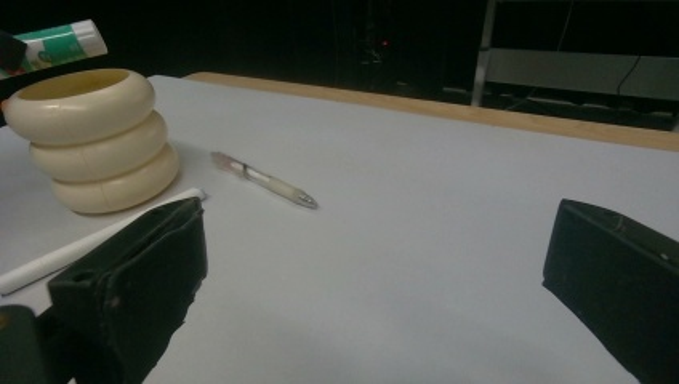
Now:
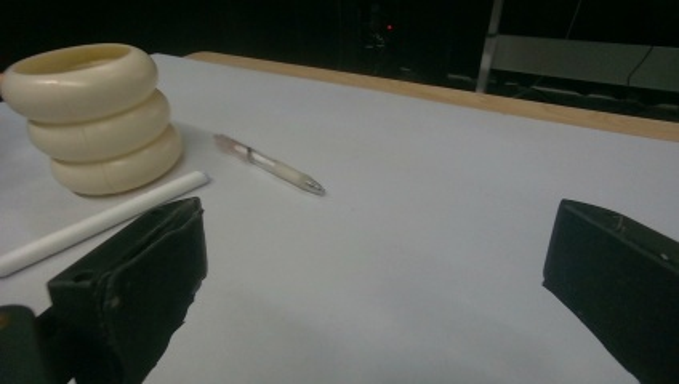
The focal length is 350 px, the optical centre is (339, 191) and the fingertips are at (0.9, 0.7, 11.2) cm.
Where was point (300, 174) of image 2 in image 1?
[293, 189]
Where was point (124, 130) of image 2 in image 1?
[122, 150]
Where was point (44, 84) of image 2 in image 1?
[45, 108]
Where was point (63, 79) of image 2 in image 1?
[64, 103]
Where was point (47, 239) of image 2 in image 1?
[47, 257]
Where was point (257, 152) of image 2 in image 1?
[251, 168]
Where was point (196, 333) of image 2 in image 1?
[195, 342]
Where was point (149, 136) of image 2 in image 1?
[147, 155]
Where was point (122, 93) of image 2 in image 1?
[120, 115]
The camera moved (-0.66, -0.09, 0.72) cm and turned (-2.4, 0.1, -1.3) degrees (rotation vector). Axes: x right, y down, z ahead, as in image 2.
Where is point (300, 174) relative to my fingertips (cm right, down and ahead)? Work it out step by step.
Match in image 1: (293, 189)
Lens distortion: small
Corrected for the turn = (293, 189) rotated by (2.4, -0.1, 1.3) degrees = (293, 173)
Parallax in x = 293 − 300 = -7 px, too small to triangulate
Depth by eye ≈ 28.0 cm
Right of the camera = (x − centre x) × depth ÷ focal length = (300 − 339) × 28.0 ÷ 350 = -3.1 cm
Down from the camera = (y − centre y) × depth ÷ focal length = (174 − 191) × 28.0 ÷ 350 = -1.4 cm
Offset = (right, down, depth) − fingertips = (-3.1, -1.4, 28.0) − (0.9, 0.7, 11.2) = (-4.0, -2.1, 16.8) cm
Would the fingertips close on that exact spot? no
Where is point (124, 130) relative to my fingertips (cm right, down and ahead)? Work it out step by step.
Match in image 1: (122, 150)
Lens distortion: small
Corrected for the turn = (122, 150) rotated by (2.4, -0.1, 1.3) degrees = (121, 130)
Parallax in x = 121 − 124 = -3 px, too small to triangulate
Depth by eye ≈ 26.1 cm
Right of the camera ≈ -16.2 cm
Down from the camera ≈ -4.6 cm
Offset = (right, down, depth) − fingertips = (-16.2, -4.6, 26.1) − (0.9, 0.7, 11.2) = (-17.1, -5.3, 14.9) cm
Would the fingertips close on that exact spot? no
